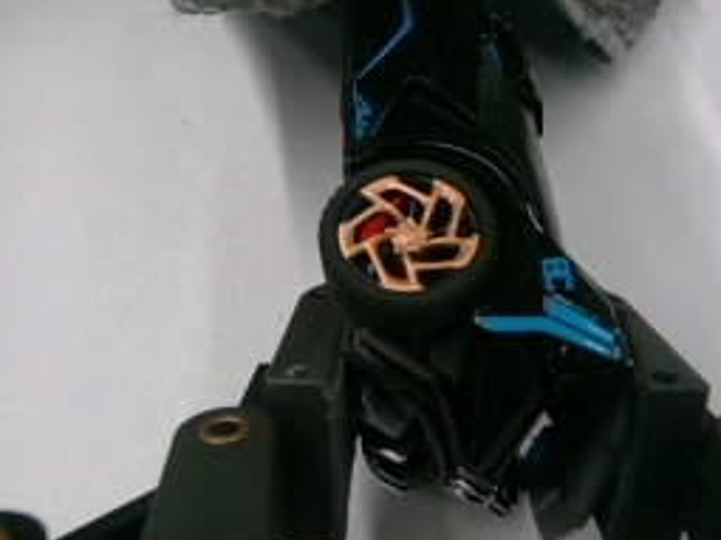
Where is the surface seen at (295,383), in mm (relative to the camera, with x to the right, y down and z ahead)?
(-7, 12, 67)

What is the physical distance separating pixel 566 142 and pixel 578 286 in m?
0.108

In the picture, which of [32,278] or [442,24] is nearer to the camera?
[442,24]

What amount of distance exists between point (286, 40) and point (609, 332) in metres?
0.156

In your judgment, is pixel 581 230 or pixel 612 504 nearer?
pixel 612 504

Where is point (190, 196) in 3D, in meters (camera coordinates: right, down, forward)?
(-0.045, -0.019, 0.166)

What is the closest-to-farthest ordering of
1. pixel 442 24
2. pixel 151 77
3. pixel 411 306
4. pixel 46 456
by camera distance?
pixel 411 306, pixel 442 24, pixel 46 456, pixel 151 77

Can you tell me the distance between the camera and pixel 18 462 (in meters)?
0.134

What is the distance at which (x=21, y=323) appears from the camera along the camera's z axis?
15.1cm

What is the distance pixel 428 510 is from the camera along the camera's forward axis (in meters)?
0.120

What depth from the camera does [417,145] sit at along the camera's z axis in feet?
0.252

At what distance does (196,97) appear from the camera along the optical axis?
18.4 centimetres

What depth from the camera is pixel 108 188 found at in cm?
17.0

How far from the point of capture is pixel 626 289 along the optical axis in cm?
14.2

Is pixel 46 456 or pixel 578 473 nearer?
pixel 578 473

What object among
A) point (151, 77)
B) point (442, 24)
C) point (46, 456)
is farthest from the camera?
point (151, 77)

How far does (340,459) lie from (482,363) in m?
0.020

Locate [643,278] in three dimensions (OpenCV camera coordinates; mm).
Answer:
(68, 2, 143)

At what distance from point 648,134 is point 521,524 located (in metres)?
0.110

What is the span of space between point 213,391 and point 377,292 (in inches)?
3.27

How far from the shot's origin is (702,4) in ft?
0.621

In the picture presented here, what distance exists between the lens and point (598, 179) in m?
0.158
